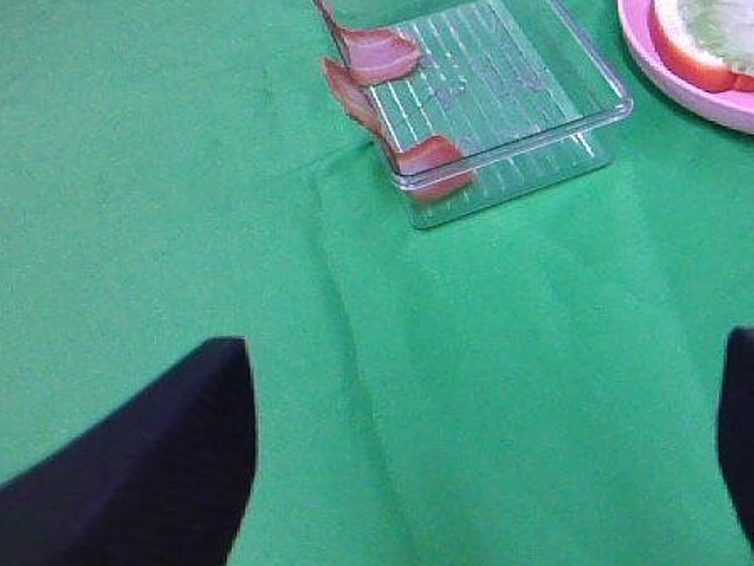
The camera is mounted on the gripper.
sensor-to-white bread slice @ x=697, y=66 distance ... 0.49 meters
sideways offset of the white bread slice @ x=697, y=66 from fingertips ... 0.13 meters right
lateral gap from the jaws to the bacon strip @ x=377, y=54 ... 0.06 meters left
